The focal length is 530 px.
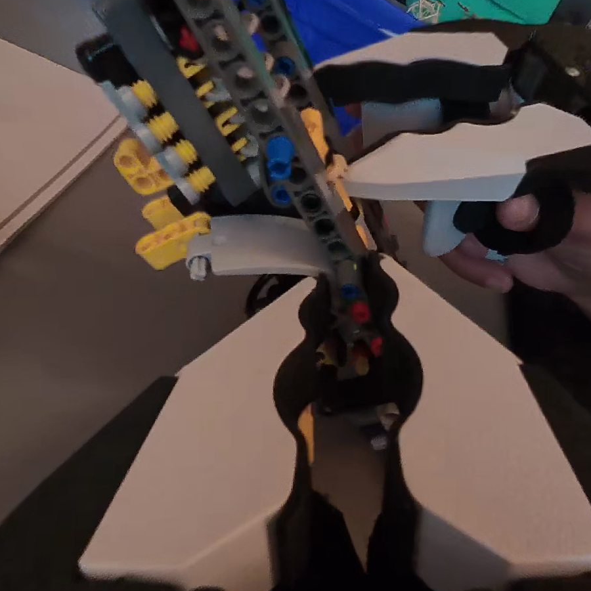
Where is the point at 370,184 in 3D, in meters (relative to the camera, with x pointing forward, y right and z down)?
(0.158, 0.024, -0.032)

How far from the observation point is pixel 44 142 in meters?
0.313

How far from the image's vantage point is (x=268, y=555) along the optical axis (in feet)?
0.226

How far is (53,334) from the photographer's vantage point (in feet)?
0.719

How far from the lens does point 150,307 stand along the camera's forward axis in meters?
0.249

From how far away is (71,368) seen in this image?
21.0 centimetres

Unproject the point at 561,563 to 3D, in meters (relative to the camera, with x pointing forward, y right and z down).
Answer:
(0.059, 0.033, 0.033)

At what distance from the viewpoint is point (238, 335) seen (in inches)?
4.15

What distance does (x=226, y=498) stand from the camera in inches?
2.84

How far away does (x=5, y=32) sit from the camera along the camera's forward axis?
1.304ft

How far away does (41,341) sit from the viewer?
8.44 inches
